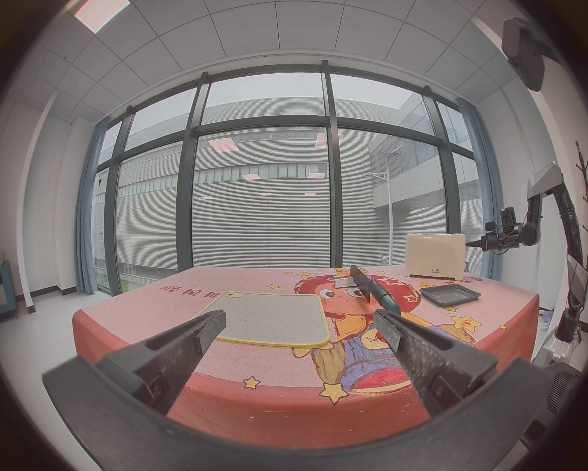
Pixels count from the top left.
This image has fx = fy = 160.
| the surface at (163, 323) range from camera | 24.6 centimeters |
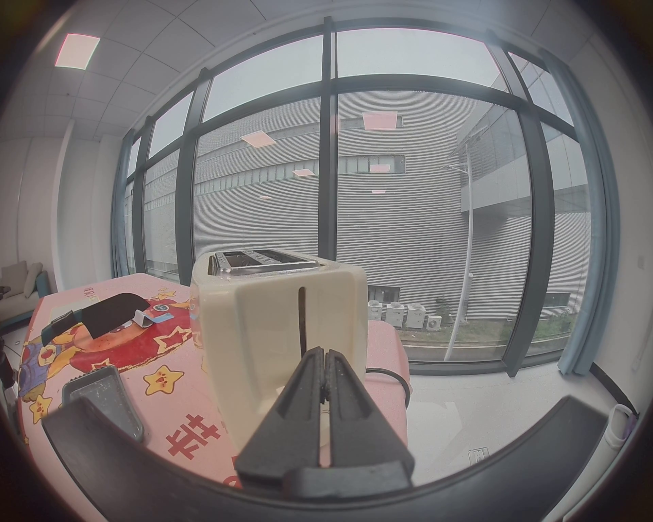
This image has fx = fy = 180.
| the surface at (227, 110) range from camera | 116.0 centimeters |
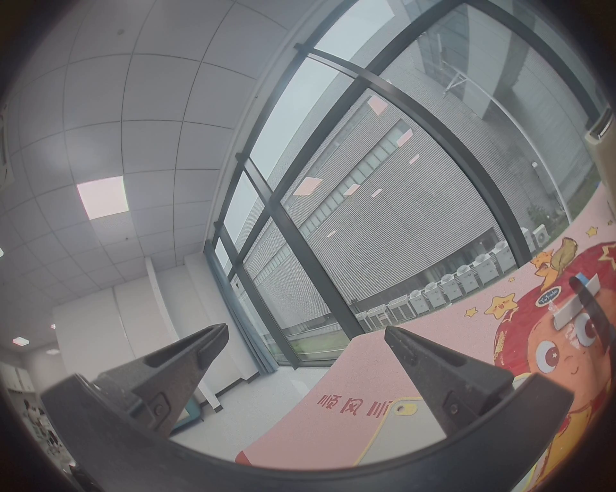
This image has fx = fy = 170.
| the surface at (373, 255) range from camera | 128.4 centimeters |
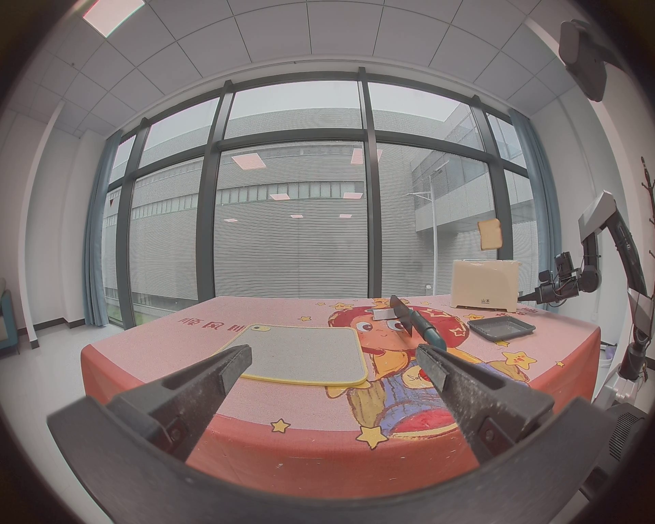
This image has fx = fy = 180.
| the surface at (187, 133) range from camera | 140.8 centimeters |
